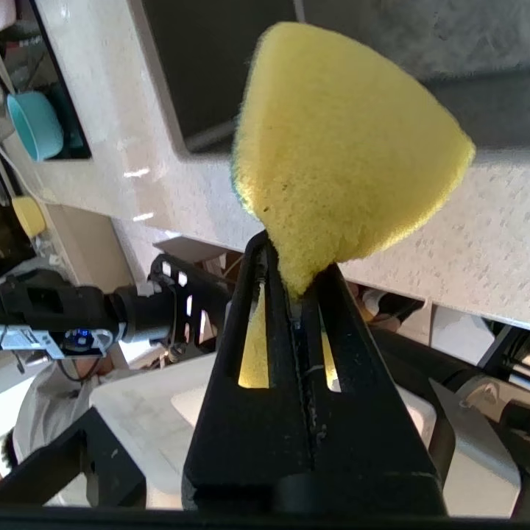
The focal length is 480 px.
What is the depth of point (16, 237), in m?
1.524
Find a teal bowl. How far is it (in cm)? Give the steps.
Location: (32, 112)
Endpoints: (23, 93), (50, 157)
Size in pixels = √((50 - 23)² + (157 - 93)²) = 69 px
Actual size ≈ 11.2 cm
Depth = focal length · actual size / size in pixels = 480 · 11.2 / 69 = 77.9 cm
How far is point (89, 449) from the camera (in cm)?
34.2
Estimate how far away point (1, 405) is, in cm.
360.9
